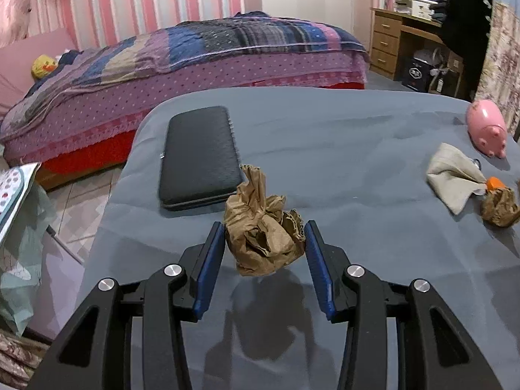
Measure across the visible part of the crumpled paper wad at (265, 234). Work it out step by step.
Real span ~ 4.7 cm
Edge pixels: (245, 181), (279, 269)
Span in pixels = sqrt((279 - 245)**2 + (269 - 181)**2) = 94 px
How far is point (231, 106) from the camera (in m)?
0.322
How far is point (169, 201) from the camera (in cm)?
18.8
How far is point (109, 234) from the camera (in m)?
0.173
